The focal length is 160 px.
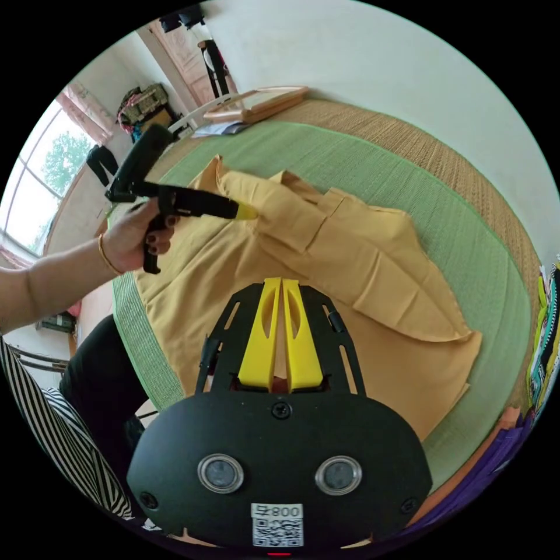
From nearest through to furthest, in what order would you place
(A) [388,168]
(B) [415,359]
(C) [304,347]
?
(C) [304,347] < (B) [415,359] < (A) [388,168]

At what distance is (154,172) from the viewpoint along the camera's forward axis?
526 mm

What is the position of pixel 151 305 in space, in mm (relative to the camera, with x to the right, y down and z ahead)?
(-286, 46, 289)

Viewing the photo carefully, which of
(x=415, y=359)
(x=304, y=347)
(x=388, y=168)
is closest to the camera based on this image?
(x=304, y=347)

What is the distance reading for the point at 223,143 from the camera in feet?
1.455

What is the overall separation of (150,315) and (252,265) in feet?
0.831

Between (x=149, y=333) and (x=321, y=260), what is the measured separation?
373mm

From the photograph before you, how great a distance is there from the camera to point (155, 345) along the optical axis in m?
0.259

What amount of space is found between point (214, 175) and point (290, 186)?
210 mm

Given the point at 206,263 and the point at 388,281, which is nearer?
the point at 388,281

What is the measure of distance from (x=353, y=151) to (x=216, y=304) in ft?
1.530

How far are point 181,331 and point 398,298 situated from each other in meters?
0.361

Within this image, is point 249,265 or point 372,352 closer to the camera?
point 372,352

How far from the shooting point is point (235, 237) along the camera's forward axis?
28.7 cm

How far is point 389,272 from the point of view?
8.15 inches

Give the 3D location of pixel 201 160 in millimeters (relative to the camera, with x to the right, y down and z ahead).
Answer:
(-285, -435, 435)

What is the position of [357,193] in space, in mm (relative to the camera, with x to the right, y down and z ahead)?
(145, -175, 269)

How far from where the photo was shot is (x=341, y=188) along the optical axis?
0.919ft

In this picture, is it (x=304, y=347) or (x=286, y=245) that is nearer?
(x=304, y=347)

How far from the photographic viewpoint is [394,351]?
0.611 feet

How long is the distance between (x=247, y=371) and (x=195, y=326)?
0.241 m

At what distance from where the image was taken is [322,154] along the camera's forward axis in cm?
31.8

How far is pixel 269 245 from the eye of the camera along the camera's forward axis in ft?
0.877
